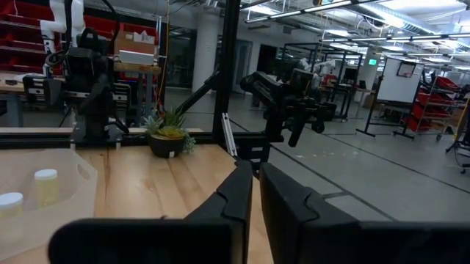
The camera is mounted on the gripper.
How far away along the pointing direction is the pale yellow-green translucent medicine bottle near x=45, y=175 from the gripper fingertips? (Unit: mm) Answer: Roughly 214 mm.
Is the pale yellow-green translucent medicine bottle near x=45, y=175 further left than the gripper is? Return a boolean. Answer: True
